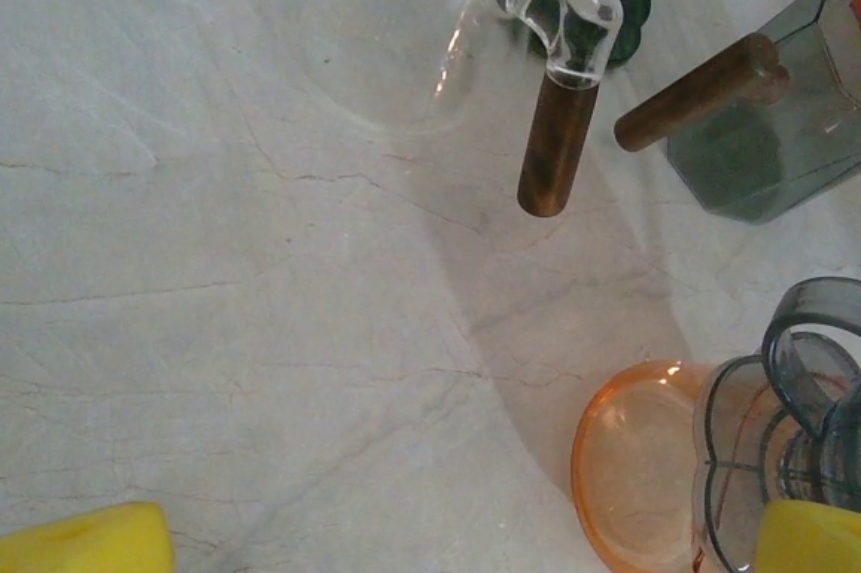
Say the wooden handle near (697, 91) is blown rightward. Does it drift toward the edge or the middle of the image? The edge
If the photo were cut vertically halfway between the brown handle near (556, 149) and the dripper, would the dripper be on the right or left piece? Right
If I poke the right side of the dripper, as seen in the image, does it move closer to the brown handle near (556, 149)? Yes
Comparing closeness to the camera, which of these claims is accurate: the brown handle near (556, 149) is nearer or the dripper is nearer? The dripper is nearer
If you cropped rows off the top of the photo one at a time, which of the wooden handle near (697, 91) or the dripper would disappear first? The wooden handle
Once the picture is rotated 180 degrees, which would have the smaller top-origin y pixel value, the wooden handle near (697, 91) or the dripper? The dripper
